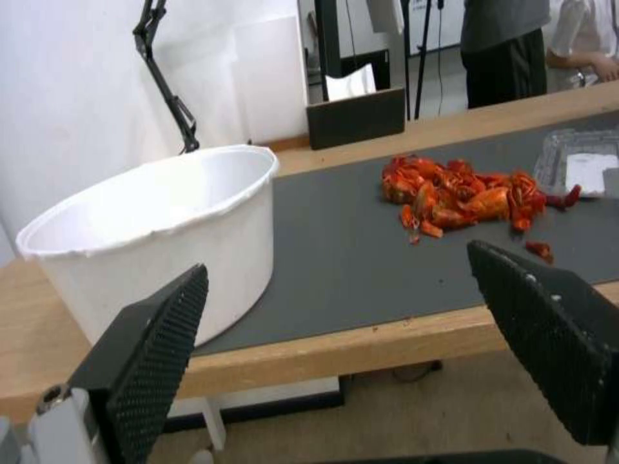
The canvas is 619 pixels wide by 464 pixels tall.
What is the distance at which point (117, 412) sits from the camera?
0.220ft

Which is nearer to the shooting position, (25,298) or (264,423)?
(25,298)

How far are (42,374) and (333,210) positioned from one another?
0.34 m

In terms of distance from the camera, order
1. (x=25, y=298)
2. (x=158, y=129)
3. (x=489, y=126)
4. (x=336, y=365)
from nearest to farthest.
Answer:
(x=336, y=365)
(x=25, y=298)
(x=489, y=126)
(x=158, y=129)

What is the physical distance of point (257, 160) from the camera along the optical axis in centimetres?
36.1

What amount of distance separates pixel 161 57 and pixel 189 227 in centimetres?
70.7

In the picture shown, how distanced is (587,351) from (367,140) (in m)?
0.70

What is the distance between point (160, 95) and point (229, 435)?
0.88 metres

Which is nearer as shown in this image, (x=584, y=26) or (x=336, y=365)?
(x=336, y=365)

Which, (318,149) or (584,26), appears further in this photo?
(584,26)

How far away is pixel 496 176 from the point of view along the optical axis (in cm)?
39.6

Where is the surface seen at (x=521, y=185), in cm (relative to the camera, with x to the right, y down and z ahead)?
(23.5, -4.6, 33.8)

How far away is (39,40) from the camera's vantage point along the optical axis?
756mm

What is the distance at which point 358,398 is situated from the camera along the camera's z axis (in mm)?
1154

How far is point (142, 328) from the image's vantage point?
0.08 meters

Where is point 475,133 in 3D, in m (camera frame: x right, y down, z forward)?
(0.344, -0.165, 0.632)

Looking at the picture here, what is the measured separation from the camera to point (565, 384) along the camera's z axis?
0.08 metres

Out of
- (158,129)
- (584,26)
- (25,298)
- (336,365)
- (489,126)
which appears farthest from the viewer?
(584,26)

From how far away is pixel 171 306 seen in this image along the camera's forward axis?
9.0 centimetres

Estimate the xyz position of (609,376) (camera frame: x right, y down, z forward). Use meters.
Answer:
(0.064, 0.021, 0.065)

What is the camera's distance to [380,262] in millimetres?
319

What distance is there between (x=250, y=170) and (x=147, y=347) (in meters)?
0.30

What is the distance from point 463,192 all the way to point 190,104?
0.69 meters
